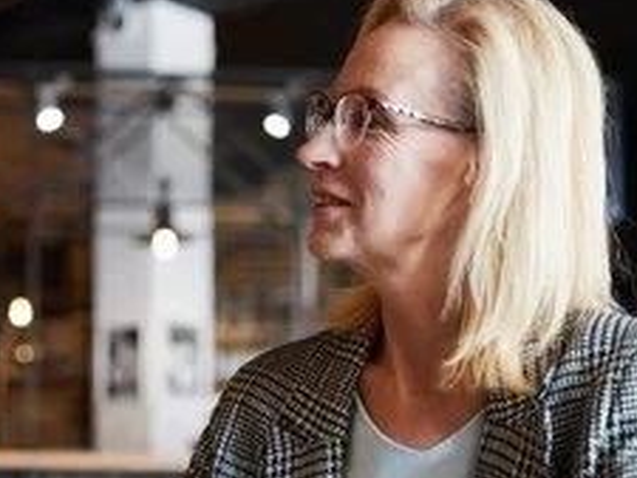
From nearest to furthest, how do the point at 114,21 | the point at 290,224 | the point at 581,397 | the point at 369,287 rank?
1. the point at 581,397
2. the point at 369,287
3. the point at 114,21
4. the point at 290,224

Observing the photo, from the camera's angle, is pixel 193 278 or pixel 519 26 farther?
pixel 193 278

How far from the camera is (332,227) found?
1936 millimetres

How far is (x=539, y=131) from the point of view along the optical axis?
76.2 inches

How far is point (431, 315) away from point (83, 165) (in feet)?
27.0

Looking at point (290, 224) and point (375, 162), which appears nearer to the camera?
point (375, 162)

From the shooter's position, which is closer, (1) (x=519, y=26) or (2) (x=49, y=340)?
(1) (x=519, y=26)

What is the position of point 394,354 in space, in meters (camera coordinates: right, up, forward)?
(0.10, -0.15, 1.98)

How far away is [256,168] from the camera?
10695mm

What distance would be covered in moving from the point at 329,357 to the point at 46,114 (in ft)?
21.7

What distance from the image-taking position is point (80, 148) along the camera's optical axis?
9.84 metres

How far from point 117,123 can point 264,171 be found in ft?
4.81

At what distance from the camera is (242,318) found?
38.8 feet

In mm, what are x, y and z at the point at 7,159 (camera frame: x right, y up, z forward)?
(-2281, 590, 11057)

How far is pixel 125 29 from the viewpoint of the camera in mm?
8519

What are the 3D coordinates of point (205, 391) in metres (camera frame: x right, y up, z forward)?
(-0.67, -0.91, 9.00)

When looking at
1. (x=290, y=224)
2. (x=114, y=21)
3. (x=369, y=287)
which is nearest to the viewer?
(x=369, y=287)

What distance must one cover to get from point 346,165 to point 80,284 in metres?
10.3

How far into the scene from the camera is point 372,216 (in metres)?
1.93

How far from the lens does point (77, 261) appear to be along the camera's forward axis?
12.1 meters

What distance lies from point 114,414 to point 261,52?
2497 millimetres

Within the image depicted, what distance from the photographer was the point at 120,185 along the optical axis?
9457 mm

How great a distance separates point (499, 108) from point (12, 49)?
7785 mm
